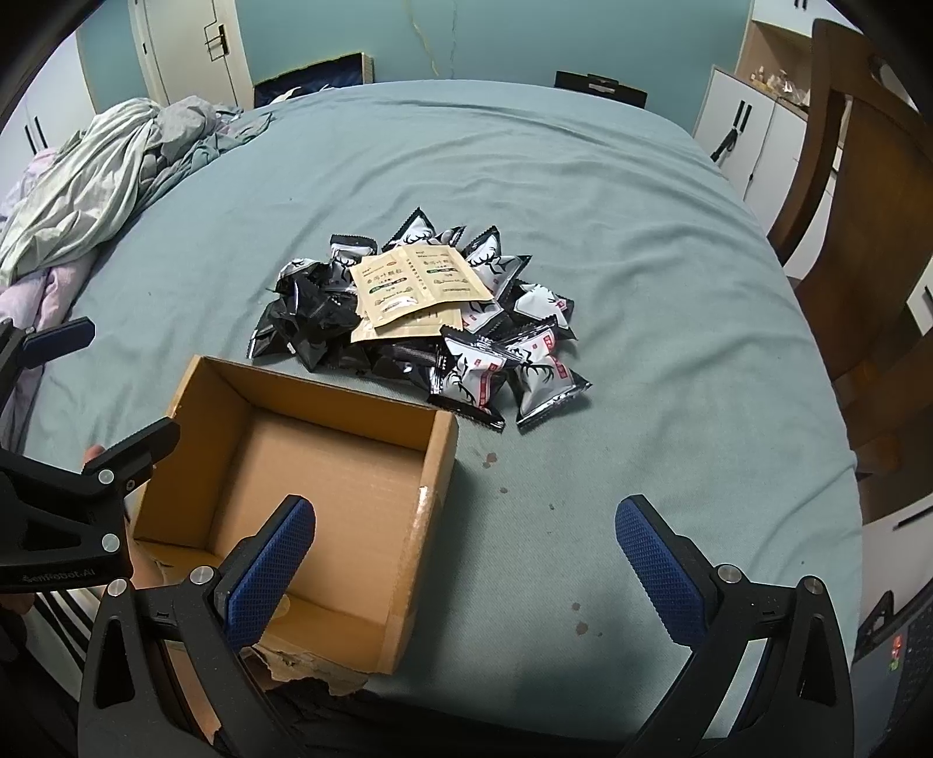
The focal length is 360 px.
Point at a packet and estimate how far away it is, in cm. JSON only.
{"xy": [542, 382], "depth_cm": 23.6}
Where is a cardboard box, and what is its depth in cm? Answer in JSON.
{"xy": [371, 462], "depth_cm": 23.2}
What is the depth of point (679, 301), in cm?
29.7
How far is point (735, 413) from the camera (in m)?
0.24
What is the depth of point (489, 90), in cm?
60.2
